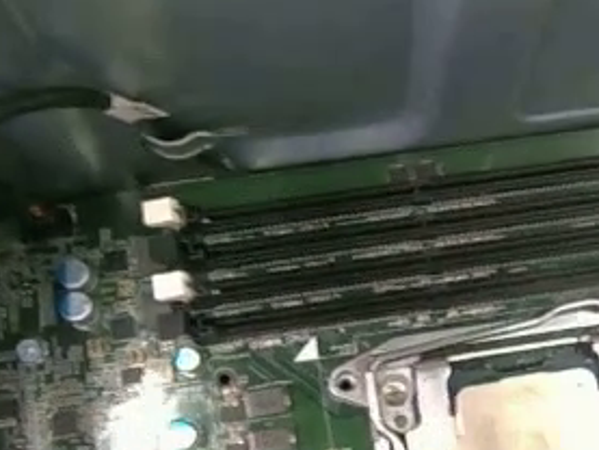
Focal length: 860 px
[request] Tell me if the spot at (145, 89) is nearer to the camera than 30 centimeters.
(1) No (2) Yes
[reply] 2
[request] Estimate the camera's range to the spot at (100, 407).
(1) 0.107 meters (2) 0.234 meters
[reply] 2
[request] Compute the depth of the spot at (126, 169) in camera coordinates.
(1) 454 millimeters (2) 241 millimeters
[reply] 2
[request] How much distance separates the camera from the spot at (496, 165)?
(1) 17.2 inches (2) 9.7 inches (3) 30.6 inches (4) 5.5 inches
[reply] 2
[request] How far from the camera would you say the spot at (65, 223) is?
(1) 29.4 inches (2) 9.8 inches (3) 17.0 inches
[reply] 2
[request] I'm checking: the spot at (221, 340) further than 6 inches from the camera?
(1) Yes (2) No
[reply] 1
